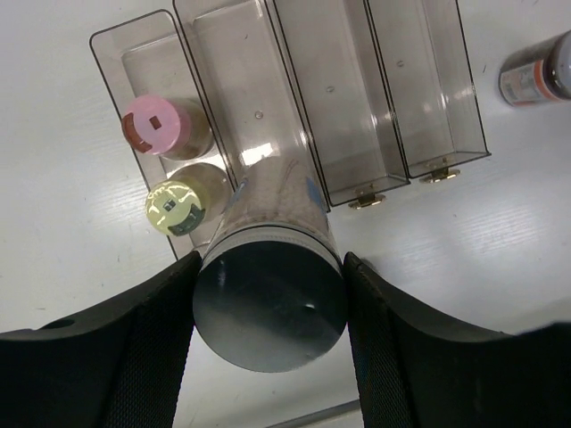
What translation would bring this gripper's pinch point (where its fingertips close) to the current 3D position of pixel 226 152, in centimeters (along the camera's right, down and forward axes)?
(-5.9, -8.8, 23.6)

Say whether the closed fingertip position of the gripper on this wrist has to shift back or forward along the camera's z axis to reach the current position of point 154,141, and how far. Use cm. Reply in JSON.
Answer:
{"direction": "forward", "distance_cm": 12.6}

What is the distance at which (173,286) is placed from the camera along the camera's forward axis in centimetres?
11.2

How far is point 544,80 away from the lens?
1.023ft

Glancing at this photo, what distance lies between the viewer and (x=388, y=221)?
40.4 cm

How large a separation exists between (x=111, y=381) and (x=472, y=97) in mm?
424

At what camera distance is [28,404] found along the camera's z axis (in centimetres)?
5.5

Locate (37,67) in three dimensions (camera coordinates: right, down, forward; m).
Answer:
(-0.260, -0.158, 0.364)

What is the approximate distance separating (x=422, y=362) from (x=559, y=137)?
44.9 cm

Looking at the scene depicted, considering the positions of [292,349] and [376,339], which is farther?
[292,349]

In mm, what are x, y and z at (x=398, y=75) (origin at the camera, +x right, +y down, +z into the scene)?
(121, -152, 374)

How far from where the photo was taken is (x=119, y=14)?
35.7cm

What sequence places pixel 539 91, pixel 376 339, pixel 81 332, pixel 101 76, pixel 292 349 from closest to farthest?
pixel 81 332
pixel 376 339
pixel 292 349
pixel 539 91
pixel 101 76

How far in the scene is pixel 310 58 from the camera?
1.210ft

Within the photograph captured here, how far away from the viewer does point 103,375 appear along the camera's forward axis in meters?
0.070

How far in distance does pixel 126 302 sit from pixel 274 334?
5.5 centimetres

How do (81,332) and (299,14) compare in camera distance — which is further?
(299,14)

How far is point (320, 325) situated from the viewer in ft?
0.405

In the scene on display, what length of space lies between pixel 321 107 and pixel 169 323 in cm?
31.9

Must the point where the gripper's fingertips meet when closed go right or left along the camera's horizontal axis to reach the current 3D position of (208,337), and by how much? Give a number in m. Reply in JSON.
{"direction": "left", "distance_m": 0.022}

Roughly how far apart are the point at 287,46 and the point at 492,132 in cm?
24.5

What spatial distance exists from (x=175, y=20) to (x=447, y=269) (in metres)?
0.409

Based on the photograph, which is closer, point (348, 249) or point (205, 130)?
point (205, 130)

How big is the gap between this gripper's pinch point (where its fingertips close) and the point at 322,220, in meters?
0.027

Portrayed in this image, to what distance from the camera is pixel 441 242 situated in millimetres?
411

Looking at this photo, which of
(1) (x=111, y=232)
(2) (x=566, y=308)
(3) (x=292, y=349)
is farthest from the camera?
(2) (x=566, y=308)

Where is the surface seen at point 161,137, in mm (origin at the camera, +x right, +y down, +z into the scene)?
(-98, -63, 275)
